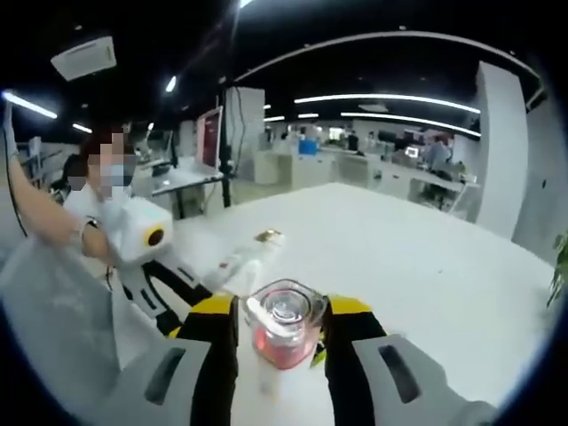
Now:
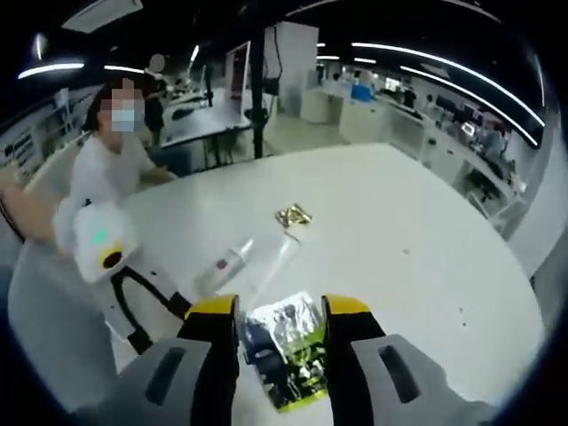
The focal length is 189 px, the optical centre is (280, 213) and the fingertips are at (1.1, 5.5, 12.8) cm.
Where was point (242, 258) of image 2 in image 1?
[238, 261]
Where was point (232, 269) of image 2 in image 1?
[231, 269]
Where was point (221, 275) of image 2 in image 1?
[225, 273]
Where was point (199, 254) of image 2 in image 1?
[197, 266]
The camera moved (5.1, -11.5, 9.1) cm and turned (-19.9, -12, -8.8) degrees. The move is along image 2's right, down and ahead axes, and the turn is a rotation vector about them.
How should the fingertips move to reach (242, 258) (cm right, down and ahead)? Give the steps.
Match in image 1: (238, 261)
Lens distortion: small
Corrected for the turn = (238, 261) rotated by (19.9, 12, 8.8) degrees = (277, 190)
Parallax in y = 190 - 258 = -68 px
Pixels from centre = 190 - 213 = -23 px
Depth = (focal length · move down - pixels from centre · move ahead) / parallax = (189 · (-11.5) - (-23) · 9.1) / (-68) = (-2173.5 - (-209.3)) / (-68) = -1964.2 / (-68) = 28.9 cm
Right of the camera ≈ -6.0 cm
Down from the camera ≈ 7.1 cm
From the fingertips = (right, down, depth) - fingertips = (-6.0, 7.1, 28.9) - (1.1, 5.5, 12.8) = (-7.1, 1.6, 16.1) cm
Between the fingers? no
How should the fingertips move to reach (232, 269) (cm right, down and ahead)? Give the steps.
Match in image 1: (231, 269)
Lens distortion: small
Corrected for the turn = (231, 269) rotated by (19.9, 12, 8.8) degrees = (270, 197)
Parallax in y = 197 - 269 = -72 px
Pixels from centre = 197 - 213 = -16 px
Depth = (focal length · move down - pixels from centre · move ahead) / parallax = (189 · (-11.5) - (-16) · 9.1) / (-72) = (-2173.5 - (-145.6)) / (-72) = -2027.9 / (-72) = 28.2 cm
Right of the camera ≈ -7.7 cm
Down from the camera ≈ 8.8 cm
From the fingertips = (right, down, depth) - fingertips = (-7.7, 8.8, 28.2) - (1.1, 5.5, 12.8) = (-8.8, 3.3, 15.4) cm
Between the fingers? no
